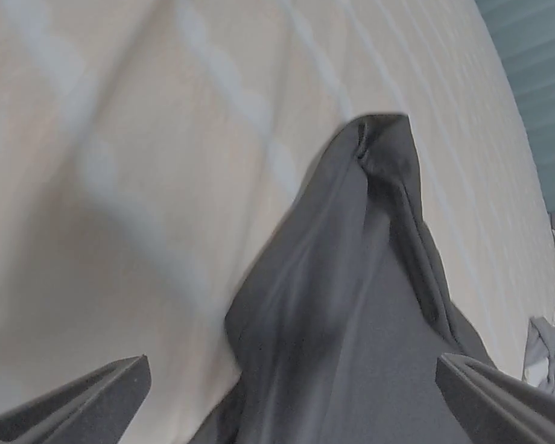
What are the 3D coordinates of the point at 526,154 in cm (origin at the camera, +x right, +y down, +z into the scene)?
(79.7, -21.0, 81.2)

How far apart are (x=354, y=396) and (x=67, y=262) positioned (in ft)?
0.528

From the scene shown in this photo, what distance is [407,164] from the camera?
6.38 inches

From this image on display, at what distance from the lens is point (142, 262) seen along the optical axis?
10.8 cm

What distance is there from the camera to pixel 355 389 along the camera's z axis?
0.166m

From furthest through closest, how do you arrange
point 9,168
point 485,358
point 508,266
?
point 508,266 → point 485,358 → point 9,168

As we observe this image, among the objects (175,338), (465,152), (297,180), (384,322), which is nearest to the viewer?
(175,338)

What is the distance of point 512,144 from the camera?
62.4 centimetres

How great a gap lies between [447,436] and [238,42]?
368 millimetres

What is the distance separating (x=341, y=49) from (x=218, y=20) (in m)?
0.099

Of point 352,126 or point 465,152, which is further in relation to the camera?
point 465,152

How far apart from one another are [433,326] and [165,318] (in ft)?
0.693

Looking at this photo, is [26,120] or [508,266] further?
[508,266]

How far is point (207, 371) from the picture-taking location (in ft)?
0.384

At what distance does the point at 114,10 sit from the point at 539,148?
1.700 metres

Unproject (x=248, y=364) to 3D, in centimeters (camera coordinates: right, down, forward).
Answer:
(-1.2, 5.6, 11.7)

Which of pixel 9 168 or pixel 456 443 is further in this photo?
pixel 456 443

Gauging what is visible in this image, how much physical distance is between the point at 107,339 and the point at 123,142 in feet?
0.231

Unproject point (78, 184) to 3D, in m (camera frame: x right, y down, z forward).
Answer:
(-0.068, -0.012, 0.095)

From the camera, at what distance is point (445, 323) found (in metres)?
0.227

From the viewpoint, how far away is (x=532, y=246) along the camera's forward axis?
0.648m

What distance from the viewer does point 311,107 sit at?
6.73 inches

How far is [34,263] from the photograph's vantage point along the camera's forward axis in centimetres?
8.4
